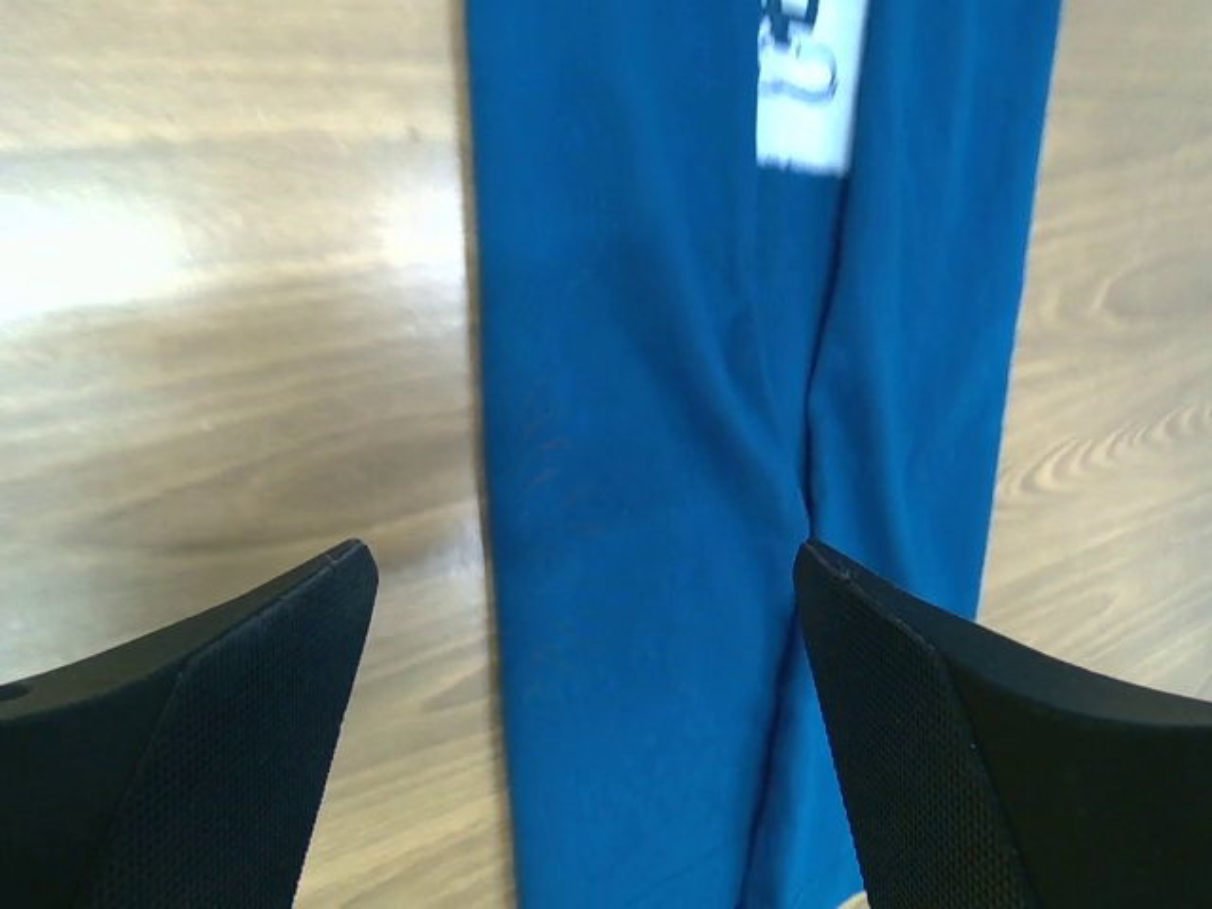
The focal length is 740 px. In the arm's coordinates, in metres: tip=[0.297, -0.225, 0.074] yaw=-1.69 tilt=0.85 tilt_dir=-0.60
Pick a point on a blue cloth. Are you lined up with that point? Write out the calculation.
Blue cloth: pixel (739, 351)
Spot straight below the gripper: (487, 504)
Gap right in the image ≈ 0.081 m
Gap up in the image ≈ 0.041 m
Image right, in the arm's axes = (cos(yaw), sin(yaw)) = (cos(-1.69), sin(-1.69)) = (-0.119, -0.993)
Image up, in the arm's axes = (-sin(yaw), cos(yaw)) = (0.993, -0.119)
Move = gap right * image right + gap up * image up = 0.081 * (-0.119, -0.993) + 0.041 * (0.993, -0.119) = (0.031, -0.085) m
New position = tip + move = (0.297, -0.225) + (0.031, -0.085) = (0.328, -0.310) m
Length of the move = sqrt(0.031^2 + (-0.085)^2) = 0.090 m
Lined up (within 0.02 m)? 0.090 >= 0.02, so no
